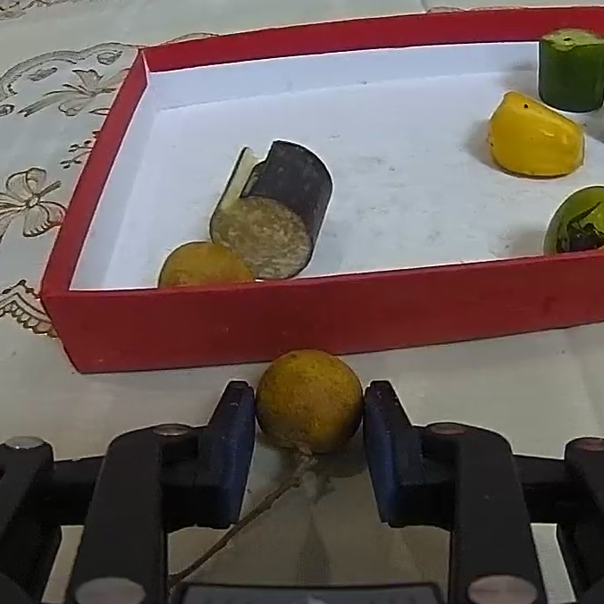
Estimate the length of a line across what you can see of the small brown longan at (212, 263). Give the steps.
Physical span ≈ 2.5 cm
Edge pixels: (162, 265), (245, 263)
Span in the image = √((245 − 162)² + (265 − 263)²) = 83 px
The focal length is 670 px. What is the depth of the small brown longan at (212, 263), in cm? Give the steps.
Depth = focal length × physical span / span in the image = 670 × 2.5 / 83 = 20.2 cm
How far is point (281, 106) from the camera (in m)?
0.323
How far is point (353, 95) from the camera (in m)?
0.324
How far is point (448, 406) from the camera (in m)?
0.176
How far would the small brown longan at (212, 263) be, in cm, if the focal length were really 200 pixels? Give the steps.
Depth = focal length × physical span / span in the image = 200 × 2.5 / 83 = 6.0 cm
